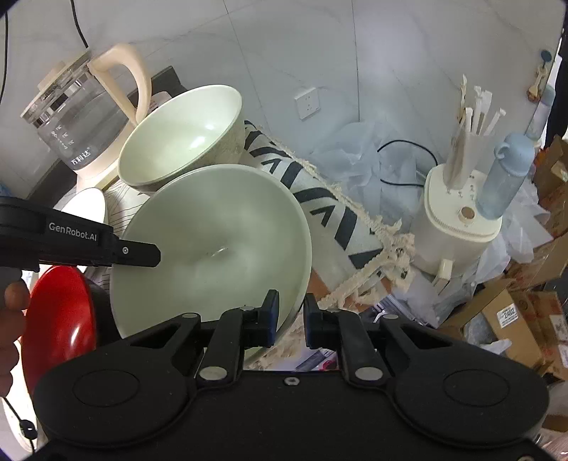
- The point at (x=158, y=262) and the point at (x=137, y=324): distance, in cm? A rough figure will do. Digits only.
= 5
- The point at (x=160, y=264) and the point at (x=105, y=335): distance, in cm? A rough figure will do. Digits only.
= 7
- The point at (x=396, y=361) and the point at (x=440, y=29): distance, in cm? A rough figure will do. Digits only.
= 70
